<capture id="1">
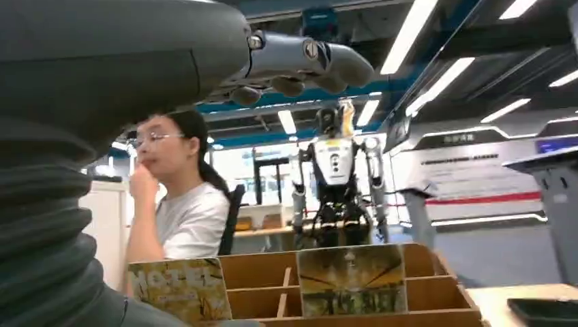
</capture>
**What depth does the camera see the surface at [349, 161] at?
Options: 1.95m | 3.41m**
1.95m

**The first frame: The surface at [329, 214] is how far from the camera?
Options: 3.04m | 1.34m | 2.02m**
2.02m

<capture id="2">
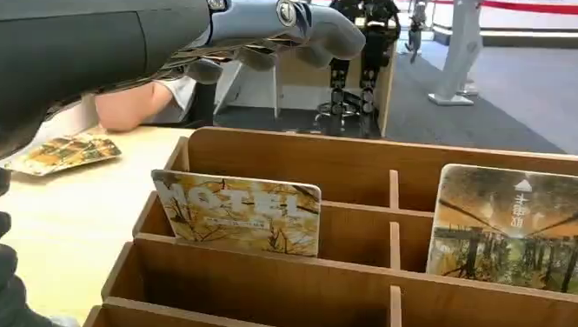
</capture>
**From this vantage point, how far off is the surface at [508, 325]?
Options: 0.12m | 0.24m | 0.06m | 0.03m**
0.12m

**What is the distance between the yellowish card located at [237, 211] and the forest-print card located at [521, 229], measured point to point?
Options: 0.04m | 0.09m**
0.09m

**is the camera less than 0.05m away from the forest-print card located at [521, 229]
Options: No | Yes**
No

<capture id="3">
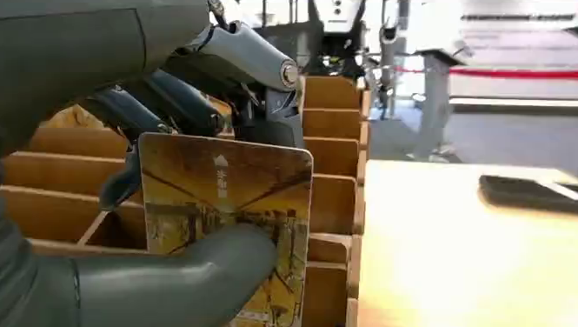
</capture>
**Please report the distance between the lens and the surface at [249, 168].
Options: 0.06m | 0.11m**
0.11m

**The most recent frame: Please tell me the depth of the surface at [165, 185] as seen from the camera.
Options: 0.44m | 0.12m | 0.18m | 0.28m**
0.12m

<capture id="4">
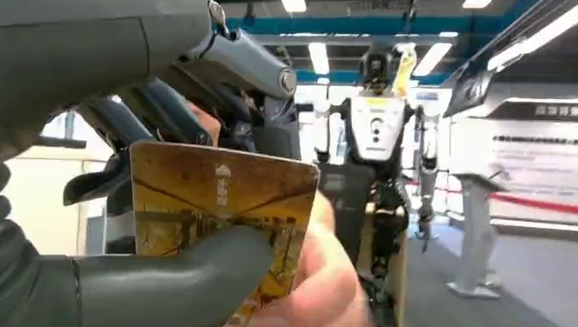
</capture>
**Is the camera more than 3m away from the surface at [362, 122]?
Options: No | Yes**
No

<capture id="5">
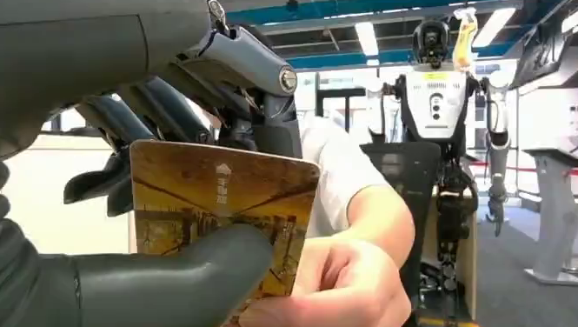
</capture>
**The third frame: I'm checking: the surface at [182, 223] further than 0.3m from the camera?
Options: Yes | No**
No

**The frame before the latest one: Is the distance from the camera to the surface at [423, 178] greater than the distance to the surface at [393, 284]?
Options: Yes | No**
No

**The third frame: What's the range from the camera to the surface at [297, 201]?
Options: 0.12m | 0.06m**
0.12m

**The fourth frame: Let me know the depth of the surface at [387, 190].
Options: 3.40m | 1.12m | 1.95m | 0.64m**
1.95m

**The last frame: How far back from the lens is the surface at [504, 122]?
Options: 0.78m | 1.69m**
1.69m

